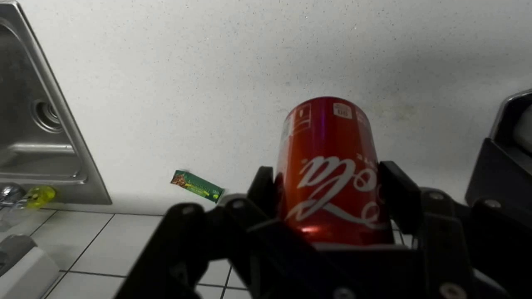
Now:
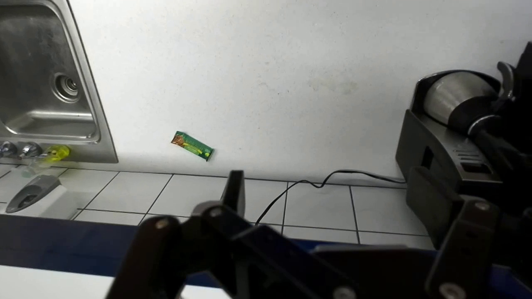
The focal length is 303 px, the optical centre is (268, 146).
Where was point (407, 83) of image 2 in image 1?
[488, 104]
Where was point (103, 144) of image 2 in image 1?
[91, 184]
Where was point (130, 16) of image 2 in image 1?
[104, 31]
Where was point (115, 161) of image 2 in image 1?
[108, 202]
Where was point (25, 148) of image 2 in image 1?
[5, 191]
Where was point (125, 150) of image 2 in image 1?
[118, 190]
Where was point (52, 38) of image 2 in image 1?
[24, 60]
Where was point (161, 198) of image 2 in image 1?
hidden
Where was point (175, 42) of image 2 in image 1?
[164, 61]
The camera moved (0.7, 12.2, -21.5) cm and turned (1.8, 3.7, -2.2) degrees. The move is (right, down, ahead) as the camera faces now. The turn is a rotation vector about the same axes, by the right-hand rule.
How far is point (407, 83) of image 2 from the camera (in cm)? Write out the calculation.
In image 1: (488, 104)
Lens distortion: small
Without the rotation = (488, 104) rotated by (-1.8, -3.7, 2.2) degrees = (460, 123)
Disparity in x = 460 - 407 = 53 px
Pixels from centre = 460 - 268 = 192 px
Depth = (focal length × move right - pixels from centre × move ahead) / disparity = (303 × 0.7 - 192 × (-21.5)) / 53 = (212.1 - (-4128)) / 53 = 4340.1 / 53 = 81.9 cm
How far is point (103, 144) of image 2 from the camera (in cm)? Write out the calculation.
In image 1: (91, 184)
Lens distortion: small
Without the rotation = (91, 184) rotated by (-1.8, -3.7, 2.2) degrees = (61, 188)
Disparity in y = 188 - 144 = 44 px
Pixels from centre = 188 - 146 = 42 px
Depth = (focal length × move down - pixels from centre × move ahead) / disparity = (303 × 12.2 - 42 × (-21.5)) / 44 = (3696.6 - (-903)) / 44 = 4599.6 / 44 = 104.5 cm
